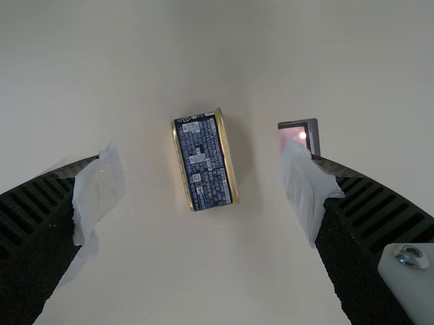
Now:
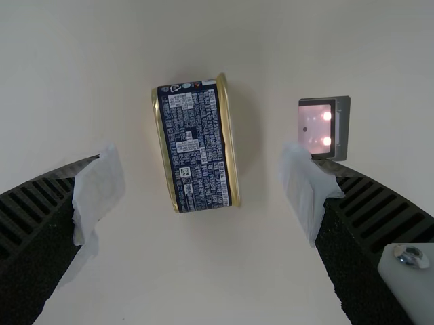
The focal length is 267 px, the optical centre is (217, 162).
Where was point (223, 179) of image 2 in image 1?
[224, 181]
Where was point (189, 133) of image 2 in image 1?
[198, 149]
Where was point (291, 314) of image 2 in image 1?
[293, 304]
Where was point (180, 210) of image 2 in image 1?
[194, 208]
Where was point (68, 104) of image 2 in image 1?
[108, 137]
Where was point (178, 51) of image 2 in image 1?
[186, 95]
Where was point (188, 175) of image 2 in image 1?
[199, 179]
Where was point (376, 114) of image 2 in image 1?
[339, 129]
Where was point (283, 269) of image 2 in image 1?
[281, 263]
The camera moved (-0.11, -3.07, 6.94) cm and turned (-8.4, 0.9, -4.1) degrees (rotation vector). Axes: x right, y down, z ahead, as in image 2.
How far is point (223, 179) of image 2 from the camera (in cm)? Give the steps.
In image 1: (224, 181)
Lens distortion: small
Corrected for the turn = (224, 181) rotated by (8.4, -0.9, 4.1) degrees = (220, 142)
Parallax in y = 142 − 179 = -37 px
Pixels from centre = 142 − 162 = -20 px
Depth = (focal length × move down − pixels from centre × move ahead) / parallax = (267 × (-3.07) − (-20) × 6.94) / (-37) = (-819.69 − (-138.8)) / (-37) = -680.89 / (-37) = 18.4 cm
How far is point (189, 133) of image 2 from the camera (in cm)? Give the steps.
In image 1: (198, 149)
Lens distortion: small
Corrected for the turn = (198, 149) rotated by (8.4, -0.9, 4.1) degrees = (196, 108)
Parallax in y = 108 − 133 = -25 px
Pixels from centre = 108 − 162 = -54 px
Depth = (focal length × move down − pixels from centre × move ahead) / parallax = (267 × (-3.07) − (-54) × 6.94) / (-25) = (-819.69 − (-374.76)) / (-25) = -444.93 / (-25) = 17.8 cm
